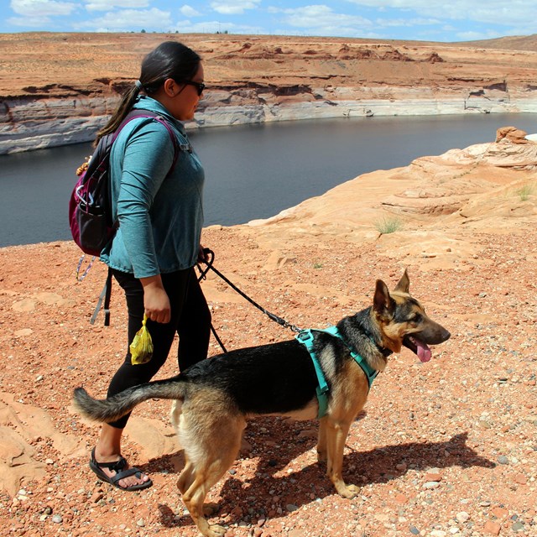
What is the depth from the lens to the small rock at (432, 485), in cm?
324.0
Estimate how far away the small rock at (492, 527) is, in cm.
281.4
